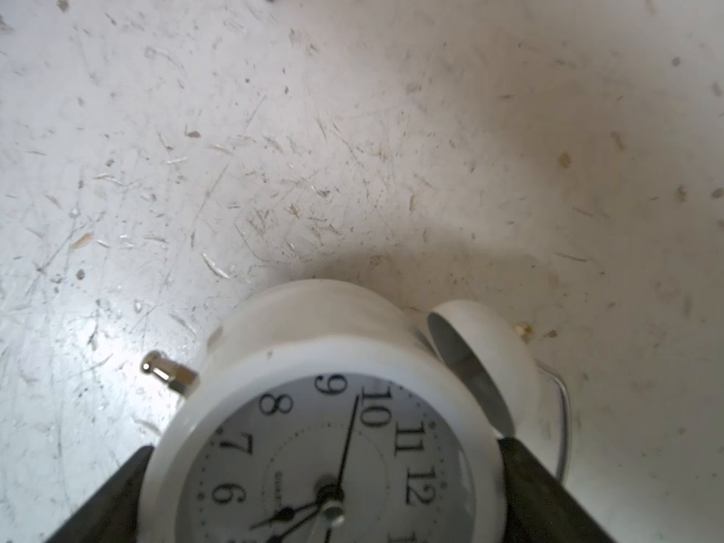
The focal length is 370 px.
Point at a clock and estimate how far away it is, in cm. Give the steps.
Pixel: (322, 481)
Edge pixels: (161, 437), (499, 437)
Size in pixels = 499 − 161 = 338 px
Physical size ≈ 7.2 cm
Depth = focal length × physical size ÷ size in pixels = 370 × 7.2 ÷ 338 = 7.9 cm
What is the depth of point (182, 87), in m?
0.143
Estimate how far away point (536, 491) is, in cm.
7.6
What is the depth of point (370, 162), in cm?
14.9
